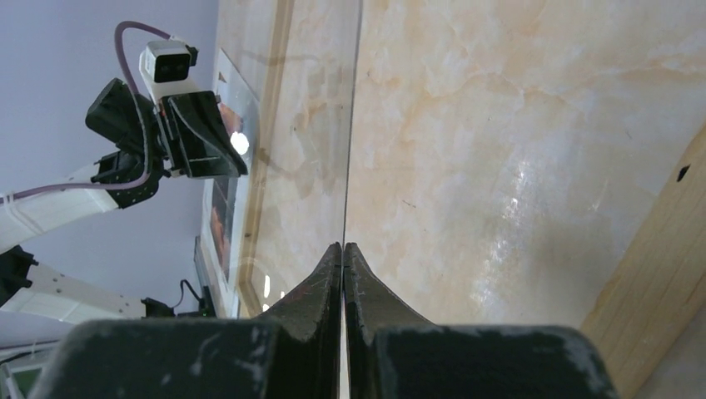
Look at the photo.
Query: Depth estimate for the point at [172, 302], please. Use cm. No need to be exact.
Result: ~103 cm
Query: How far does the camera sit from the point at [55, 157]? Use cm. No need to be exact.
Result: ~77 cm
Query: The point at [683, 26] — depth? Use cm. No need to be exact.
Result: ~11 cm
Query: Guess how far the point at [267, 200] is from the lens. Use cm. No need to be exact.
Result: ~44 cm
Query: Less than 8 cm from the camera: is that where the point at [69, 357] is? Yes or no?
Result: yes
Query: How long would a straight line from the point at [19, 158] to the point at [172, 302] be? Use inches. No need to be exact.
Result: ~20 in
